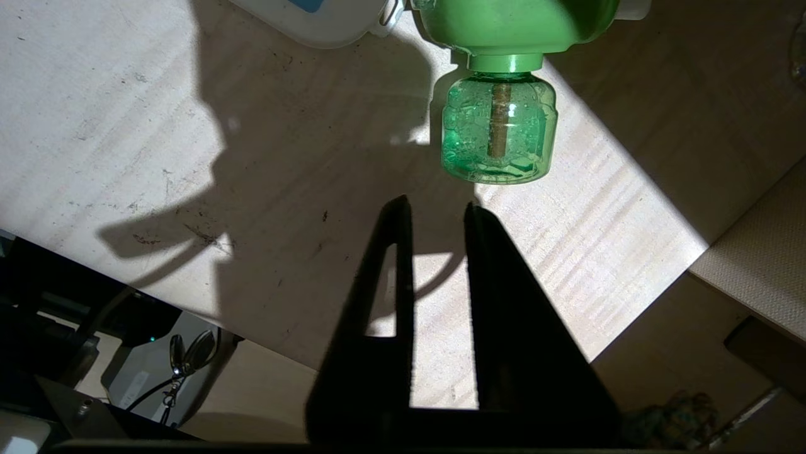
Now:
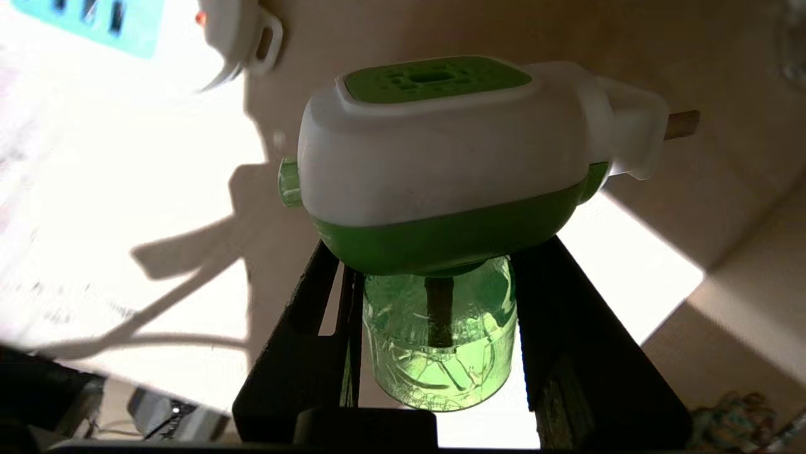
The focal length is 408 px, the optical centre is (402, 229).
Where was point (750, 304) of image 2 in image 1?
[750, 268]
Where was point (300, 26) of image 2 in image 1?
out of view
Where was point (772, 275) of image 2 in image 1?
[769, 244]
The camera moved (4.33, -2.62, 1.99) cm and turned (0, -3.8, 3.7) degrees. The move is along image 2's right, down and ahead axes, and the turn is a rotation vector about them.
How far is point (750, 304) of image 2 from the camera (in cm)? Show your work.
In image 1: (750, 268)
Lens distortion: small
Corrected for the turn = (750, 268) rotated by (0, 3.8, -3.7) degrees = (802, 246)
Shift in y = 246 - 304 = -58 px
Pixels from centre = 246 - 229 = 17 px
Depth = (focal length * move down - pixels from centre * move ahead) / shift = (408 * (-2.62) - 17 * 1.99) / (-58) = (-1068.96 - 33.83) / (-58) = -1102.79 / (-58) = 19.0 cm
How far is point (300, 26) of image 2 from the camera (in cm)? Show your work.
In image 1: out of view, so can't triangulate
Depth by eye: about 13.5 cm
